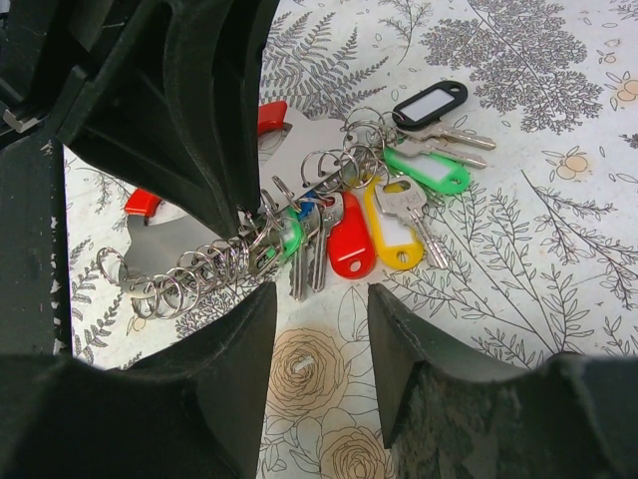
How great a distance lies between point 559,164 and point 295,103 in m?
0.156

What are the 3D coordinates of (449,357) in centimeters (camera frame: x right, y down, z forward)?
(2.6, 2.3, 7.9)

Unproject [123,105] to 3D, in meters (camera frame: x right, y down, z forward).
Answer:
(-0.073, -0.051, 0.142)

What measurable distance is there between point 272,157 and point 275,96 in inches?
2.24

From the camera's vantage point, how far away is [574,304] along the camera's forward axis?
15.7 centimetres

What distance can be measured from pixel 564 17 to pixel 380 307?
0.237m

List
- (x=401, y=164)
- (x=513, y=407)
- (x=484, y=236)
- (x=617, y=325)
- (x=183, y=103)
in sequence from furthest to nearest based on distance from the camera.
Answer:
(x=401, y=164)
(x=484, y=236)
(x=617, y=325)
(x=183, y=103)
(x=513, y=407)

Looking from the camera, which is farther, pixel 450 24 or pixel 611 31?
pixel 450 24

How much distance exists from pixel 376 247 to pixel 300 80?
0.141 meters

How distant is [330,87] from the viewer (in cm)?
25.1

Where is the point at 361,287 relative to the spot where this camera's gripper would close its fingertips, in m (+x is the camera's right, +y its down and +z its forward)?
(0.019, 0.002, 0.032)

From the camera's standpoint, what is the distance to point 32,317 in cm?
21.3

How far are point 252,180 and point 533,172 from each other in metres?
0.136

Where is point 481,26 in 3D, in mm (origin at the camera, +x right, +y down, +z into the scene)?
(102, -140, 248)

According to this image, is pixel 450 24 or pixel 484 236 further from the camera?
pixel 450 24

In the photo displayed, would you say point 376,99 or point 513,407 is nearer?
point 513,407

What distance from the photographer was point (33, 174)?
27.4cm

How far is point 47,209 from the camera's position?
254 millimetres

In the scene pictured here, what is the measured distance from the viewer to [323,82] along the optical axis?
0.255 metres

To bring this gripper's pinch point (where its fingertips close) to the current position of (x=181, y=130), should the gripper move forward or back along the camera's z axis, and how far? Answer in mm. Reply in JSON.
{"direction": "back", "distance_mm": 24}

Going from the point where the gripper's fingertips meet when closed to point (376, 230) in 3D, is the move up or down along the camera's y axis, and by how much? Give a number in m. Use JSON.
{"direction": "up", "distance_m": 0.025}

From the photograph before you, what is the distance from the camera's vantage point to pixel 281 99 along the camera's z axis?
25.6 cm

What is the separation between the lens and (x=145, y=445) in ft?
0.161

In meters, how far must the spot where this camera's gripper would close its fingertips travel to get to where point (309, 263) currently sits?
0.043

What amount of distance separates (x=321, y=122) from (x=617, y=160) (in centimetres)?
15.4

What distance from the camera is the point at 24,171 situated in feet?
0.911

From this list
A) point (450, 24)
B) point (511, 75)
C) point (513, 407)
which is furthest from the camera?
point (450, 24)
